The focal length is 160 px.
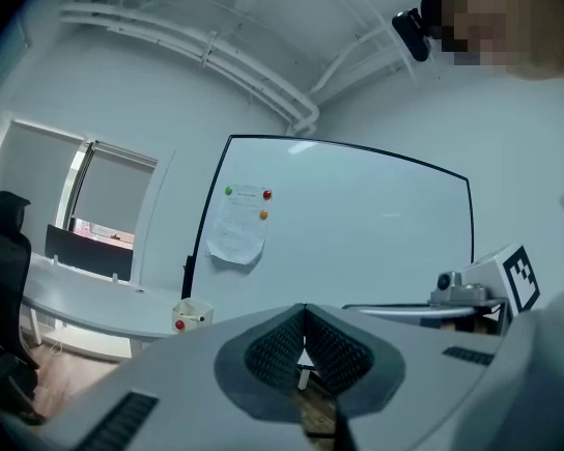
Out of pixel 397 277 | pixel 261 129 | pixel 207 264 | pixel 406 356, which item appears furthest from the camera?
pixel 261 129

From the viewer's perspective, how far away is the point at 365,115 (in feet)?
4.499

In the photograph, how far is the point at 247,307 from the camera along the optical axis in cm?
52.4

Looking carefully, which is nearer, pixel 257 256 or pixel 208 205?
pixel 257 256

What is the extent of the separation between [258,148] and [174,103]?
52.00 inches

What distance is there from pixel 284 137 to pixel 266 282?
1.962 ft

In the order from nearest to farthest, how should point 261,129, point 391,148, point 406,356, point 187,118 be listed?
point 406,356, point 391,148, point 187,118, point 261,129

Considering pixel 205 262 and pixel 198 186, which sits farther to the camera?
pixel 198 186

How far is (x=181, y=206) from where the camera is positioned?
1198 millimetres

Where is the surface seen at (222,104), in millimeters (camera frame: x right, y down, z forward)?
(-658, -1268, 1378)

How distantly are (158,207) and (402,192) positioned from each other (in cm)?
157.5

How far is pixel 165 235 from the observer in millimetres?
1117

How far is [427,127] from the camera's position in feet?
2.712

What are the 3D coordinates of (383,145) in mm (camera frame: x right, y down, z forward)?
(908, -743, 1162)

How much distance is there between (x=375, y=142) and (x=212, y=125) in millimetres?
1589

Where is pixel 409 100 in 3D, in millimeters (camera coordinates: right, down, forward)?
(1182, -1232, 965)

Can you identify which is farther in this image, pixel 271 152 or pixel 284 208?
pixel 271 152

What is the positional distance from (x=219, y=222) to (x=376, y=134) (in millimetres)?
1585

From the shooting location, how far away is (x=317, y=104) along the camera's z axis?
186.2cm

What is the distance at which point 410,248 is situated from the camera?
46.0cm

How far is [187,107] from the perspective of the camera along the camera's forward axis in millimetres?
1187

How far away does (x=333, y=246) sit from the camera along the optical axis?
514mm

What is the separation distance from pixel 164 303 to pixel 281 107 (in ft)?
7.079
